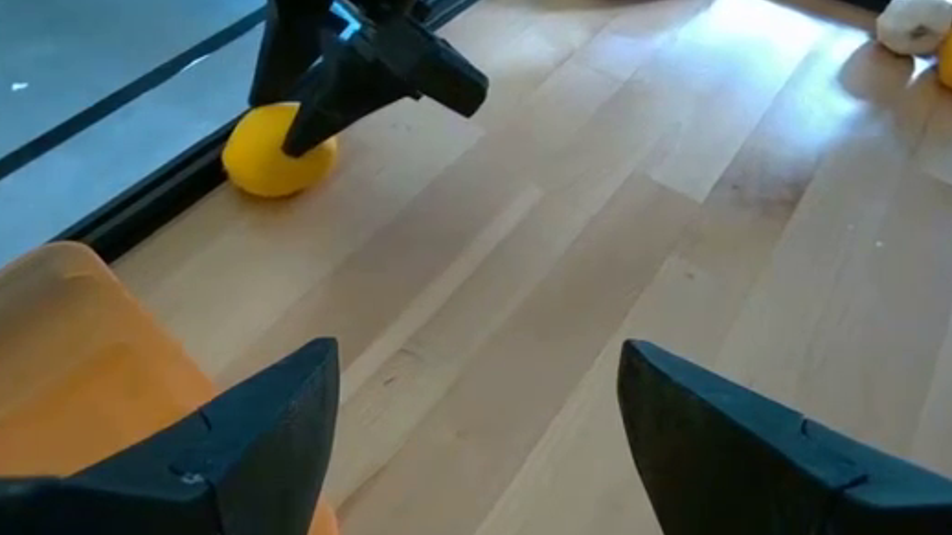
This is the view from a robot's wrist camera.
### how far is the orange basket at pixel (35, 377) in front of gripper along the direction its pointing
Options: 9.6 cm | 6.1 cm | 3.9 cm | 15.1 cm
15.1 cm

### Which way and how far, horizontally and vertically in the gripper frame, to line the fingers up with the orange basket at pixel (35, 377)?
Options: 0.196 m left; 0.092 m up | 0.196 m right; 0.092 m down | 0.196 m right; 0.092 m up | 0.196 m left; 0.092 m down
0.196 m left; 0.092 m down

